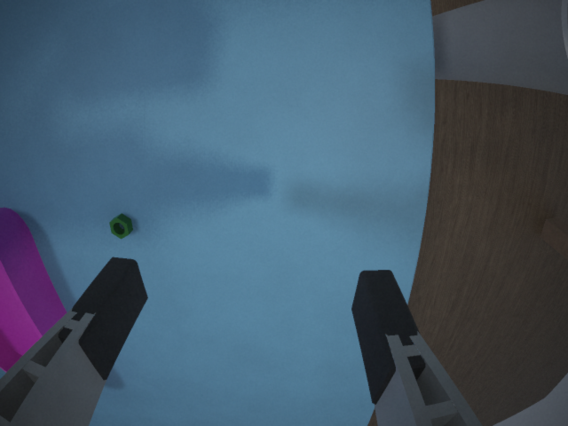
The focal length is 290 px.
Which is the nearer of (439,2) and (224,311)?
(224,311)

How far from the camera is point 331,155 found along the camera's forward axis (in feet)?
0.47

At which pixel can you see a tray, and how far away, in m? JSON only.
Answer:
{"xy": [26, 289], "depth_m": 0.148}

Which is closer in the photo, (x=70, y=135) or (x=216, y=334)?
(x=70, y=135)

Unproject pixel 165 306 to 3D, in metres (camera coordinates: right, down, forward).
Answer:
(-0.086, 0.068, 0.188)

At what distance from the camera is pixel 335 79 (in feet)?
0.42

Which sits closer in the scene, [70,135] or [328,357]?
[70,135]

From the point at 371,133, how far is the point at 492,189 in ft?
4.20

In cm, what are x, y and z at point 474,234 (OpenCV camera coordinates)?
(90.8, 10.4, 115.1)

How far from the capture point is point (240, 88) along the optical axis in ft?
0.42

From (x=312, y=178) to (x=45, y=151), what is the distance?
0.17 meters

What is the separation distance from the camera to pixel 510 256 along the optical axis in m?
1.23

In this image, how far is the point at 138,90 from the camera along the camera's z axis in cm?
12.5

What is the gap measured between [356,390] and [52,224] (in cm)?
30.7

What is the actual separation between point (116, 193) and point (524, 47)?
29.7 centimetres

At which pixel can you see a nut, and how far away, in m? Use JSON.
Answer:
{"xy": [117, 227], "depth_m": 0.156}

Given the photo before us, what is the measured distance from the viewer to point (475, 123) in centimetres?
92.8

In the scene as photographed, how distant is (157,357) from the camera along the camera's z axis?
0.709 ft

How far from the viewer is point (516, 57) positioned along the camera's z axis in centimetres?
14.6
